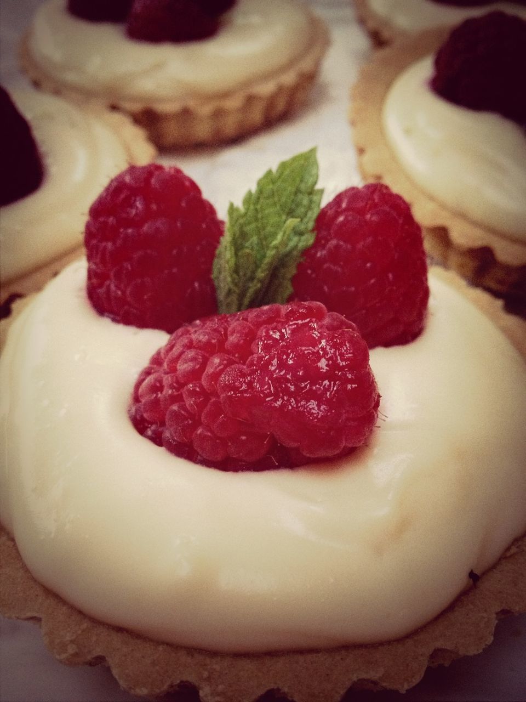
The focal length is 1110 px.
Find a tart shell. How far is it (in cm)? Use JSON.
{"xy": [210, 109], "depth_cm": 23.0}
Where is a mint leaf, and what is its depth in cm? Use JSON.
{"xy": [268, 236], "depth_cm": 14.5}
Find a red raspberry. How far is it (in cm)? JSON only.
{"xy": [259, 388], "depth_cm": 12.9}
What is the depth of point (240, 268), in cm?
14.5
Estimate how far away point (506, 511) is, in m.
0.142
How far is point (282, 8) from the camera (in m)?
0.249
